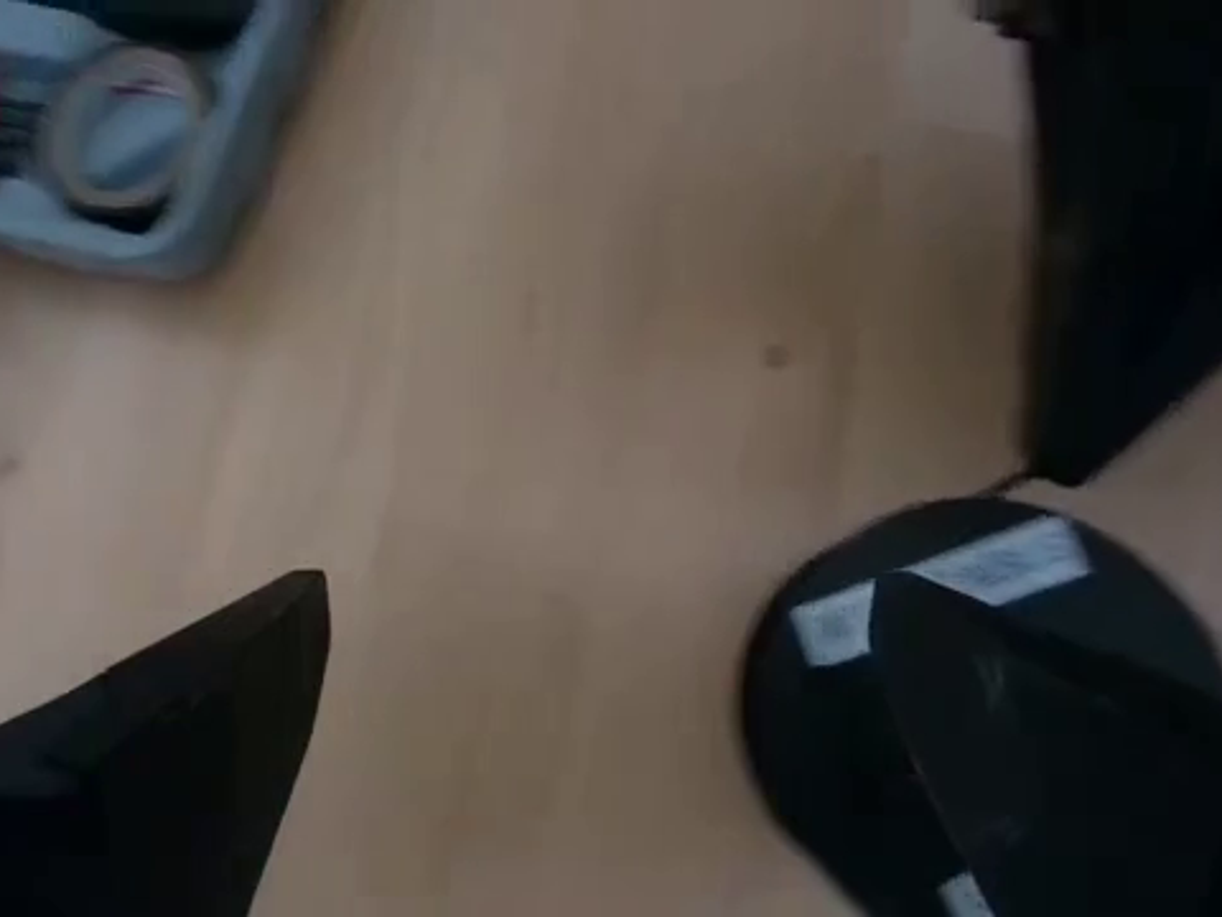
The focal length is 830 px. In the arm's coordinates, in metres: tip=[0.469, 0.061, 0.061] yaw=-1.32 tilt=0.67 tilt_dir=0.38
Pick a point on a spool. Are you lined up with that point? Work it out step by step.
Spool: pixel (823, 724)
Spot straight below the gripper: (604, 649)
Offset right in the picture ≈ 0.033 m
Offset up in the picture ≈ -0.015 m
Picture right, in the arm's axes = (cos(yaw), sin(yaw)) = (cos(-1.32), sin(-1.32)) = (0.248, -0.969)
Picture up, in the arm's axes = (-sin(yaw), cos(yaw)) = (0.969, 0.248)
Move = offset right * picture right + offset up * picture up = 0.033 * (0.248, -0.969) + (-0.015) * (0.969, 0.248) = (-0.006, -0.036) m
Goal = tip + move = (0.469, 0.061) + (-0.006, -0.036) = (0.463, 0.025) m
Distance to move = sqrt((-0.006)^2 + (-0.036)^2) = 0.036 m
Lined up (within 0.02 m)? 0.036 >= 0.02, so no
